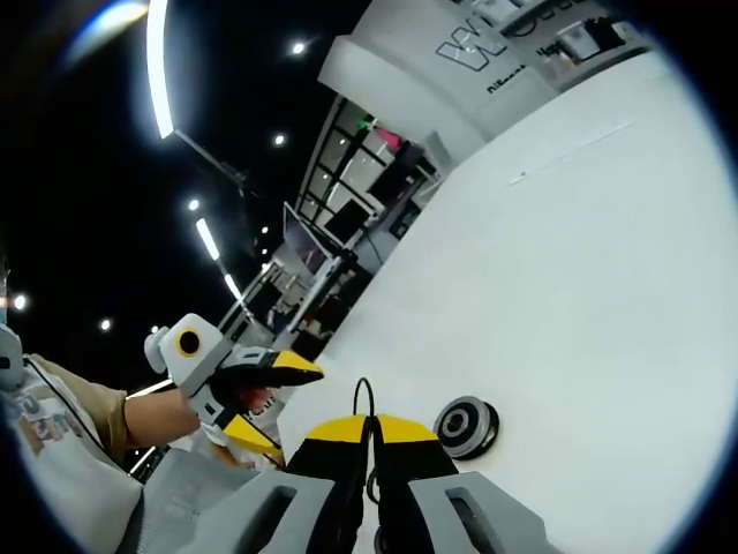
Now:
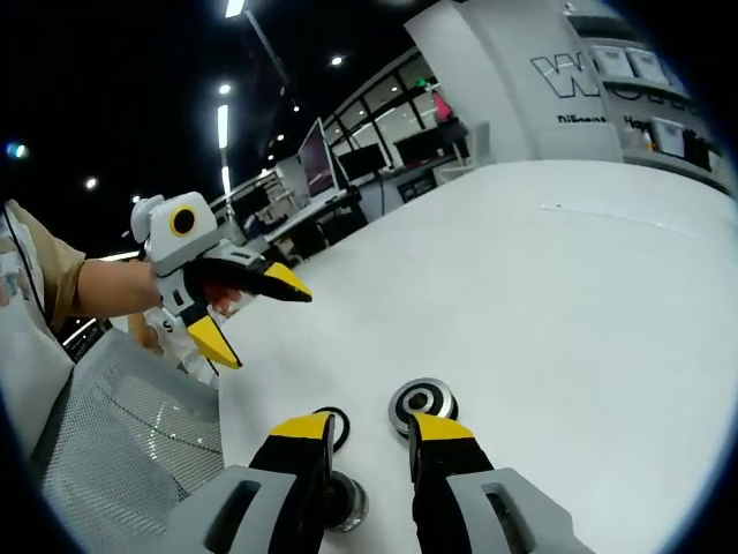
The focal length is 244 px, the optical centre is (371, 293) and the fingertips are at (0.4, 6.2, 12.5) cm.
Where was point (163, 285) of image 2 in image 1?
[195, 403]
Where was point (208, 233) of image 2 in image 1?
[216, 346]
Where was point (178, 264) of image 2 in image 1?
[201, 381]
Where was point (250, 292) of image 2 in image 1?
[274, 386]
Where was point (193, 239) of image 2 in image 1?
[204, 355]
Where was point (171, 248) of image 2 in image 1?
[189, 369]
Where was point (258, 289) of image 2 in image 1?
[277, 381]
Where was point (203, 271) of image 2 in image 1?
[228, 380]
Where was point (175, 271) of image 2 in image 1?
[202, 388]
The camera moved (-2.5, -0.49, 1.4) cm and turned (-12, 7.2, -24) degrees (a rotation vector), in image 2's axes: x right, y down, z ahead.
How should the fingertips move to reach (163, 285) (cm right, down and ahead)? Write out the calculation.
Match in image 1: (195, 403)
Lens distortion: too large to triangulate
Estimated depth ≈ 15.9 cm
Right of the camera ≈ -18.7 cm
Down from the camera ≈ -0.7 cm
From the fingertips = (right, down, depth) - fingertips = (-18.7, -0.7, 15.9) - (0.4, 6.2, 12.5) = (-19.1, -6.9, 3.4) cm
Would closing now pinch that exact spot? no
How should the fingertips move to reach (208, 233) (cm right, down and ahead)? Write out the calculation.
Match in image 1: (216, 346)
Lens distortion: too large to triangulate
Estimated depth ≈ 19.2 cm
Right of the camera ≈ -15.8 cm
Down from the camera ≈ -5.8 cm
From the fingertips = (right, down, depth) - fingertips = (-15.8, -5.8, 19.2) - (0.4, 6.2, 12.5) = (-16.2, -12.0, 6.7) cm
Would closing now pinch that exact spot? no
